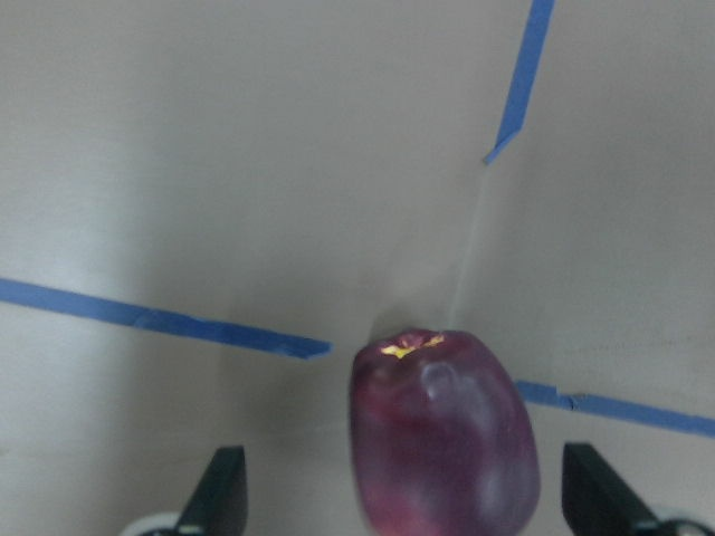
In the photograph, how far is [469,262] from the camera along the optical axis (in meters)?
0.243

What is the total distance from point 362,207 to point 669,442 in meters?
0.199

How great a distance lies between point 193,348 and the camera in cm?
23.7

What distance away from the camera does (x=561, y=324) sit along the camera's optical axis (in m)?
0.251

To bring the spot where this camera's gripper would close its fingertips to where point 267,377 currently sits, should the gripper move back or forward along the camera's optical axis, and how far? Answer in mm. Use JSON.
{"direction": "forward", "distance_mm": 82}

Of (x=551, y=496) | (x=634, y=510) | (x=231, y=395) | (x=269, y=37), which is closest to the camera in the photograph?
(x=634, y=510)

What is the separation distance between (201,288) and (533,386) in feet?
0.542

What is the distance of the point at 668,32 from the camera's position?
0.776 feet

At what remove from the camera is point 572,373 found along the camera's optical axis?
0.255 meters

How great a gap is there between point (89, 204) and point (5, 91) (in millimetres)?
57

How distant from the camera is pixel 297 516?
25.3cm

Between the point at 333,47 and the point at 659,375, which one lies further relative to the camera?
the point at 659,375

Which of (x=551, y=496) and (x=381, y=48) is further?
(x=551, y=496)

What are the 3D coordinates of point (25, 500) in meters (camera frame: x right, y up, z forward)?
(-0.157, -0.108, 0.241)

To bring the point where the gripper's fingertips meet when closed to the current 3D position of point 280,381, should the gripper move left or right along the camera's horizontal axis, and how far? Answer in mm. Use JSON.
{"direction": "left", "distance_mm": 50}

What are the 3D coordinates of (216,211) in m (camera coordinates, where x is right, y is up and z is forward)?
(-0.064, 0.026, 0.229)

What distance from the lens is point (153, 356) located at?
23.6 centimetres

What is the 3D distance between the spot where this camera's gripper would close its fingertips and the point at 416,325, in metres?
0.091

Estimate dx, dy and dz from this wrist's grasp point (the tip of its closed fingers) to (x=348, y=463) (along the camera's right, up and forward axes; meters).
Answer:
(-0.018, -0.037, 0.091)

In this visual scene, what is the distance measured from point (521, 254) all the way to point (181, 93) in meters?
0.168

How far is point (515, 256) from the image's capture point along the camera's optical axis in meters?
0.244

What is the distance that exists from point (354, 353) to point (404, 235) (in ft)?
0.198

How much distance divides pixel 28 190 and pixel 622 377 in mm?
289

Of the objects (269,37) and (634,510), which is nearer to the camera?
(634,510)

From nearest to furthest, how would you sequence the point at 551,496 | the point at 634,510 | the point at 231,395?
the point at 634,510, the point at 231,395, the point at 551,496

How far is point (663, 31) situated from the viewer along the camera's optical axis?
0.775 feet

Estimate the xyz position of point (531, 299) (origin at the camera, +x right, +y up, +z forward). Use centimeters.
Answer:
(8.2, -1.4, 24.8)
